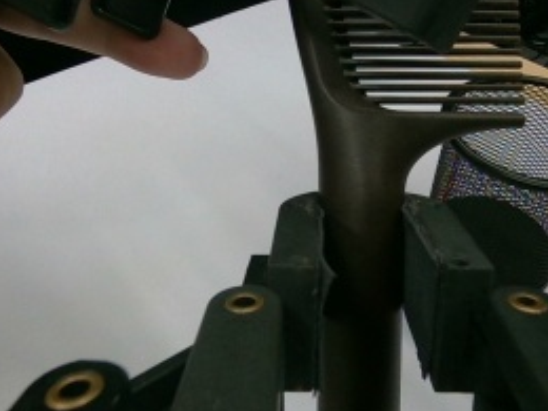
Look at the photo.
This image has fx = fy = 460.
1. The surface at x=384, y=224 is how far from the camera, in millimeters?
79mm.
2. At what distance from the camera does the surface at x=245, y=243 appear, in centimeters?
29.7cm.
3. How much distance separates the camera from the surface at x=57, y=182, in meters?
0.349m.
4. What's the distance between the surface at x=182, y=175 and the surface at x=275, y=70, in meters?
0.158m.
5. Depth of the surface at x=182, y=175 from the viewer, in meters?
0.345m.
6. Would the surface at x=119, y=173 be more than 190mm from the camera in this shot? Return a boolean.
True
